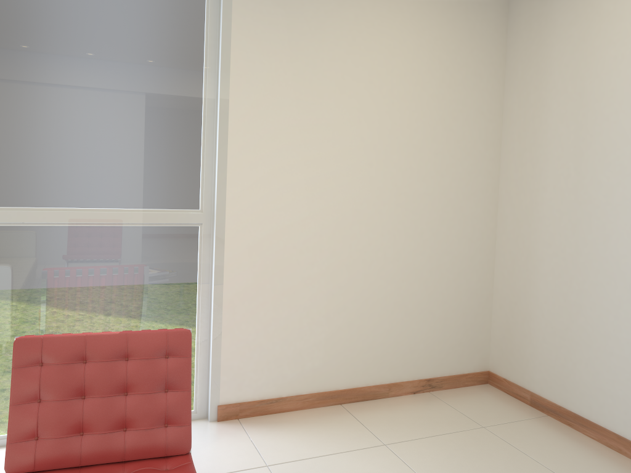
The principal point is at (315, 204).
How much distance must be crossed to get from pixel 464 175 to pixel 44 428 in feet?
9.79

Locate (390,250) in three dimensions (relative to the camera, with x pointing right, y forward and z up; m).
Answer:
(0.51, 3.71, -0.32)

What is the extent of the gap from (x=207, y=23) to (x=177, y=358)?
6.34ft

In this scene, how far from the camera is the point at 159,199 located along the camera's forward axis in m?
3.16

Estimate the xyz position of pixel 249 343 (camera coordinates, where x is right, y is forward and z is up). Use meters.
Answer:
(-0.40, 3.35, -0.86)

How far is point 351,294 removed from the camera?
3614 mm

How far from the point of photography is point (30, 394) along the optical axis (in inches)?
84.2

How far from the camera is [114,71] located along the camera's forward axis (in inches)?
119

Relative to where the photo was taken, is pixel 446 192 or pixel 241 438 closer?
pixel 241 438

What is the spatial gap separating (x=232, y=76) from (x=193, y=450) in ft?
6.92

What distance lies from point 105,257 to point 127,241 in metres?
0.14

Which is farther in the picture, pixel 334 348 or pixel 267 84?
pixel 334 348

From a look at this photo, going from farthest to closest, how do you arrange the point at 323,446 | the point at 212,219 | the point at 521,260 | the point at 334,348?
the point at 521,260 > the point at 334,348 > the point at 212,219 > the point at 323,446

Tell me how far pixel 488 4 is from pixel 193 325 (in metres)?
3.00

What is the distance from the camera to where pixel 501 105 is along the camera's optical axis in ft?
13.2

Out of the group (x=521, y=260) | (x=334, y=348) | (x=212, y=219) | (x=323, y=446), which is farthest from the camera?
(x=521, y=260)

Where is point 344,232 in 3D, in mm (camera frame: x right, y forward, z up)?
(191, 3566, -184)

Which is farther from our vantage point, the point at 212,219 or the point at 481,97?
the point at 481,97

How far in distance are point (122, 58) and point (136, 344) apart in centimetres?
162

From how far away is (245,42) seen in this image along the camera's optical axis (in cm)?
323

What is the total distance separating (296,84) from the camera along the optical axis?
3.37m

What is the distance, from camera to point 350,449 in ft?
9.91

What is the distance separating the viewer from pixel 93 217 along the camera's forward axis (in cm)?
301
